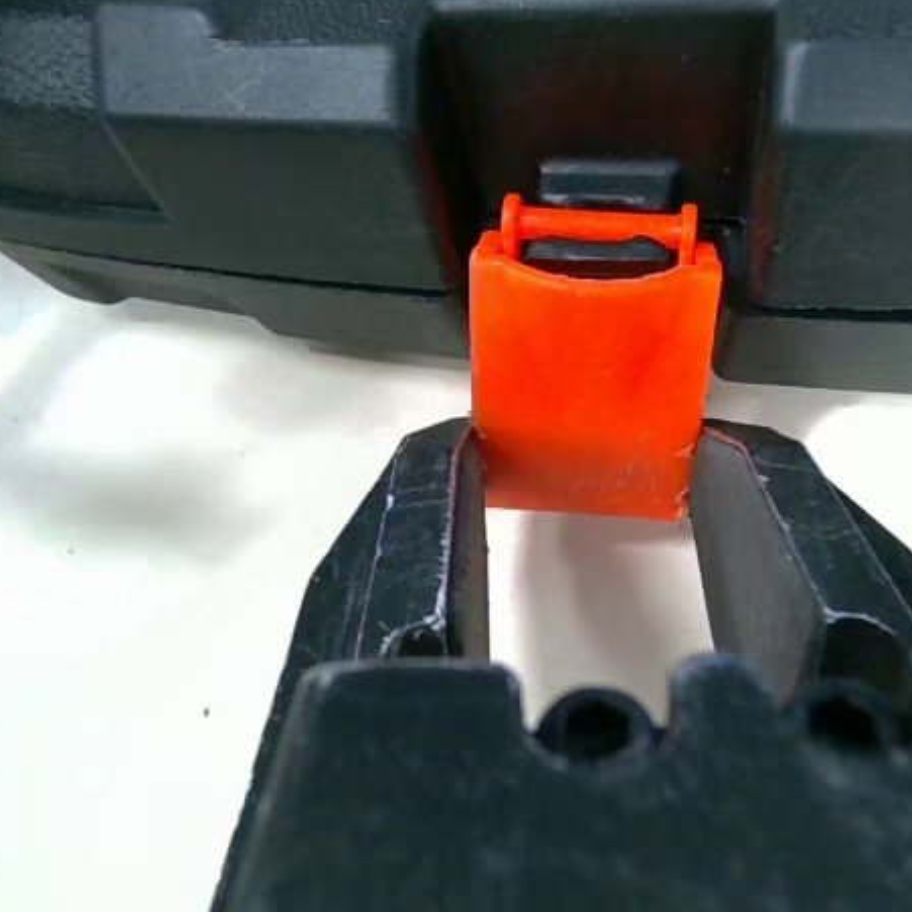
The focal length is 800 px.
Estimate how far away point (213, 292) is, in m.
0.122
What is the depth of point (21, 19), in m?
0.093
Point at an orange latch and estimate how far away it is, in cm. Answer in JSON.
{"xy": [591, 367], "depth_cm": 9.6}
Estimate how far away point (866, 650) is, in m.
0.063
